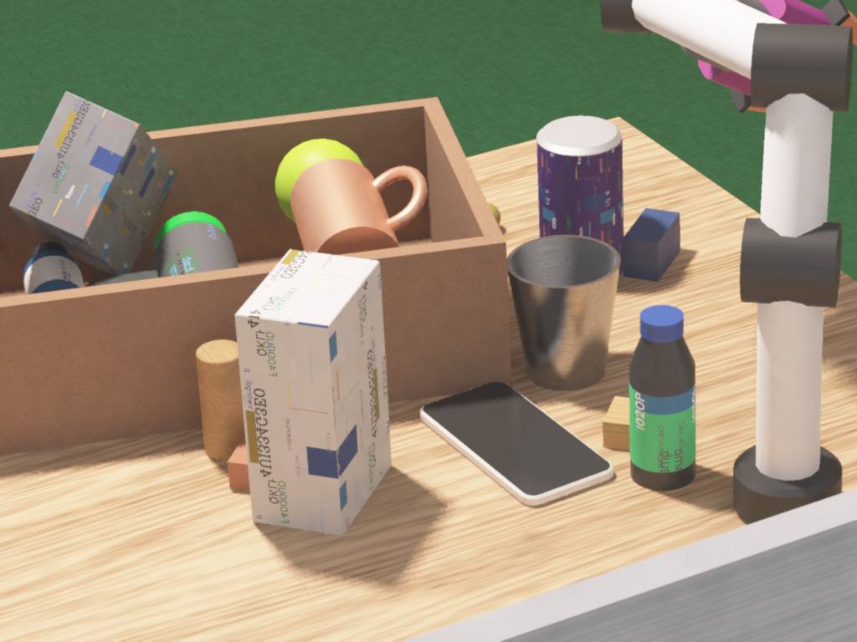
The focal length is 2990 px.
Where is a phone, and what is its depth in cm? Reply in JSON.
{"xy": [516, 443], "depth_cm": 212.1}
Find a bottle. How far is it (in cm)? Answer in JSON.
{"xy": [662, 402], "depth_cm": 203.8}
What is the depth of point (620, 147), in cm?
229.6
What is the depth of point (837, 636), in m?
1.264
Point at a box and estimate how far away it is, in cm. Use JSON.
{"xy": [314, 391], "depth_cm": 198.9}
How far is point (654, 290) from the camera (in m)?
2.328
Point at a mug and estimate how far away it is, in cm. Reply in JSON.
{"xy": [350, 206], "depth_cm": 217.7}
